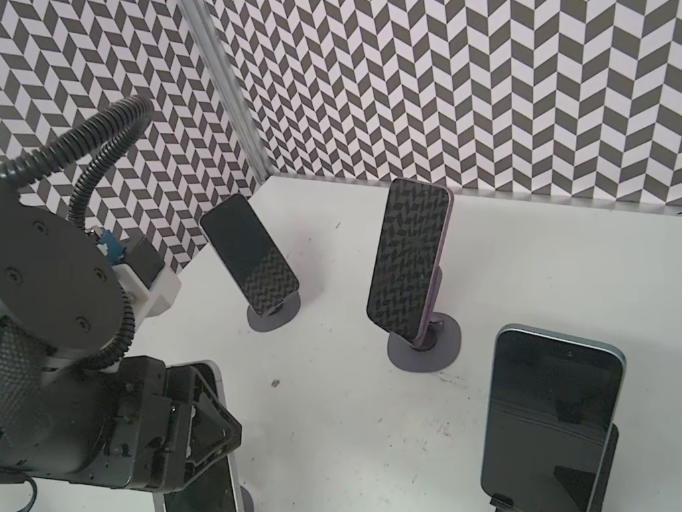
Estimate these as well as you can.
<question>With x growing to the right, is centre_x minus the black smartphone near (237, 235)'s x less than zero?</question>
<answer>no</answer>
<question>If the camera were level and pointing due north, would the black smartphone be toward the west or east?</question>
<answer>west</answer>
